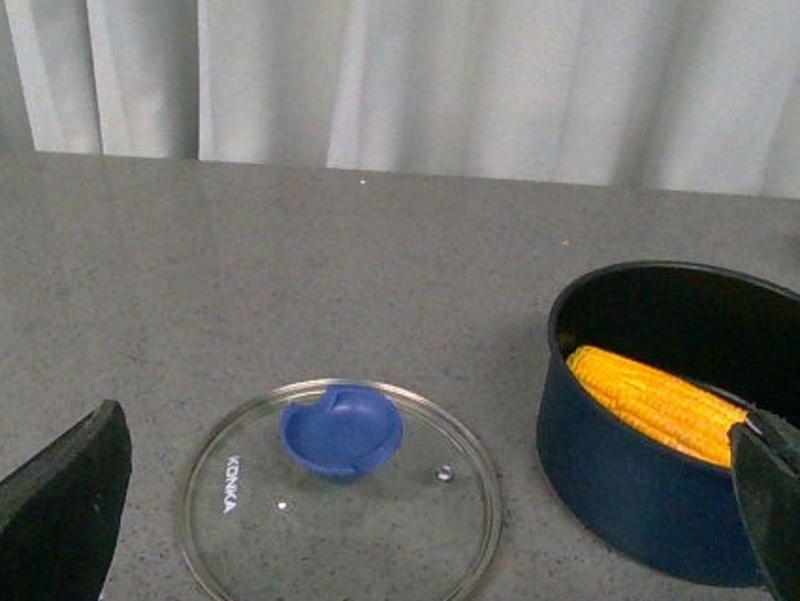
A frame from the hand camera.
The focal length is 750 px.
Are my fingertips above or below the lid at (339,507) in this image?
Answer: above
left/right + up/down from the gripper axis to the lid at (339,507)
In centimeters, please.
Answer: left: 1.6, down: 22.9
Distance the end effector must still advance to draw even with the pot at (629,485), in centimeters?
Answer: 17.1
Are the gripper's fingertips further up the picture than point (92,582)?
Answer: yes
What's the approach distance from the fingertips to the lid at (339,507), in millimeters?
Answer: 199
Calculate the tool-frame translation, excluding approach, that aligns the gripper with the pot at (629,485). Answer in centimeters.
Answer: right: 11.8, down: 18.6
